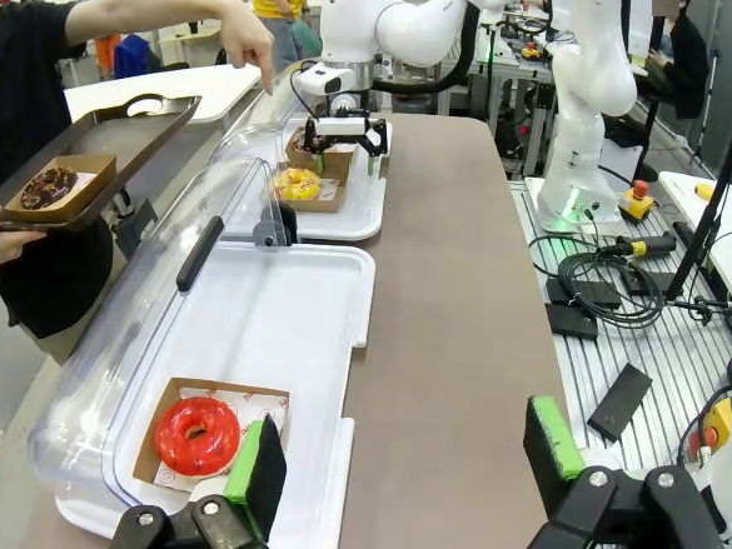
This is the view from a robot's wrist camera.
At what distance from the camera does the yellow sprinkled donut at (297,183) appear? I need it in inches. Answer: 30.9 in
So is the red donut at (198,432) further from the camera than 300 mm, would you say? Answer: yes
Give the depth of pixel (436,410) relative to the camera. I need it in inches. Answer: 19.1 in
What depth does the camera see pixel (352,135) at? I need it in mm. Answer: 672 mm
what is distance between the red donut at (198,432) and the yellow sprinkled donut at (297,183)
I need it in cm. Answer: 48.6 cm
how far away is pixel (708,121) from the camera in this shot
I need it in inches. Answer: 112.3 in
